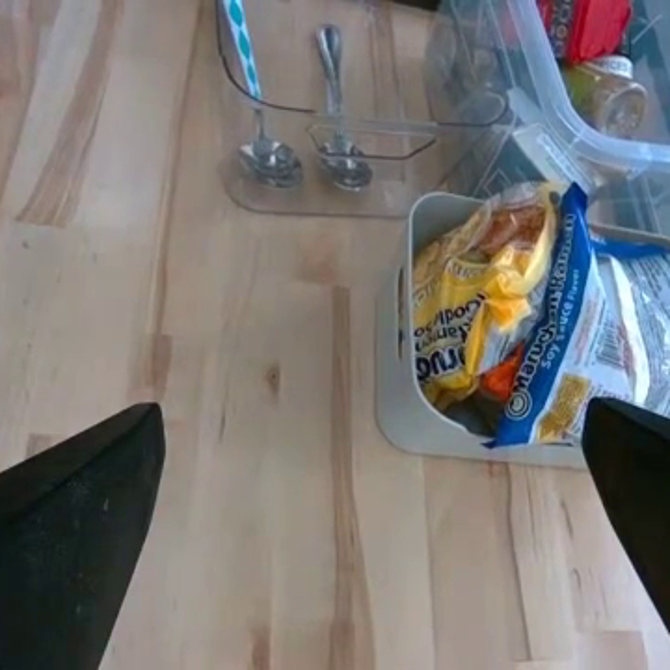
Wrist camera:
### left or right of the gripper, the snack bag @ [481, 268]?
Right

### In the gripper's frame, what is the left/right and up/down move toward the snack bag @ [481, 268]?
6.5 centimeters to the right, then 2.3 centimeters down

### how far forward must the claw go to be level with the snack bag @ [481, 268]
20.6 centimeters

